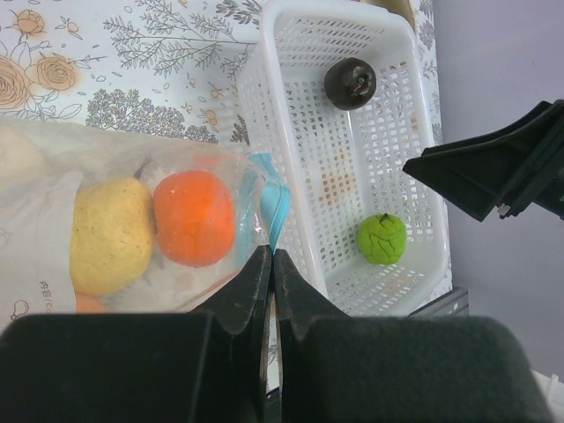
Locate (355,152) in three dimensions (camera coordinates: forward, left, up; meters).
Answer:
(0.514, -0.120, 0.092)

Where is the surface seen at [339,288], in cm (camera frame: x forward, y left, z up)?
(45.5, -8.5, -9.7)

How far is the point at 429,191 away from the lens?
18.57 inches

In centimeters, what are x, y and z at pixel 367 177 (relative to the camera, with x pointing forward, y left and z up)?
(51.5, -13.7, 5.5)

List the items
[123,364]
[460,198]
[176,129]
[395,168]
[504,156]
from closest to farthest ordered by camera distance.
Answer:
[123,364] → [504,156] → [460,198] → [176,129] → [395,168]

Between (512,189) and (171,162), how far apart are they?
0.966ft

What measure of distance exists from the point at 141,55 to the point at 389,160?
1.126 feet

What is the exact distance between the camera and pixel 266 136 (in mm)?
343

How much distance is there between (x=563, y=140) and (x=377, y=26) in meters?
0.248

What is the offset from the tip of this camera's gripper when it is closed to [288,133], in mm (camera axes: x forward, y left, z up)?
(146, -13, 87)

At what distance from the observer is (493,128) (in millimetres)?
687

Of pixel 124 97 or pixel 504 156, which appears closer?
pixel 504 156

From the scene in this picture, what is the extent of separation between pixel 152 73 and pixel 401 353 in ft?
1.164

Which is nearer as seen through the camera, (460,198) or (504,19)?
(460,198)

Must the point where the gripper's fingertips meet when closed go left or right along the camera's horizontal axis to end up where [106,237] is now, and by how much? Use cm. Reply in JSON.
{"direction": "left", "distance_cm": 10.9}

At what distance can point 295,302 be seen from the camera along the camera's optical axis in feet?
0.283

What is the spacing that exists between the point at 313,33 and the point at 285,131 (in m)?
0.138

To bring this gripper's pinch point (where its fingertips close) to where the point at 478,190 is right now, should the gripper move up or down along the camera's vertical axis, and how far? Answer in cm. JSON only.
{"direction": "up", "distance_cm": 3.8}

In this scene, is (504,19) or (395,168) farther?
(504,19)

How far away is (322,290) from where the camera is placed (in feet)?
1.053

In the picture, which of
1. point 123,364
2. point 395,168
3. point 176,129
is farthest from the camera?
point 395,168

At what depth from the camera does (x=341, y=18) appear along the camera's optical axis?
35.0 centimetres

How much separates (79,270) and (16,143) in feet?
0.386

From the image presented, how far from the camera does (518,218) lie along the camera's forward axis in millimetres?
675

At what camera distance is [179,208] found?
24.5 cm

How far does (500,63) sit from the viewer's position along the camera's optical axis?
2.185 feet

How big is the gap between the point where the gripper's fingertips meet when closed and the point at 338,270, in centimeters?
35.2
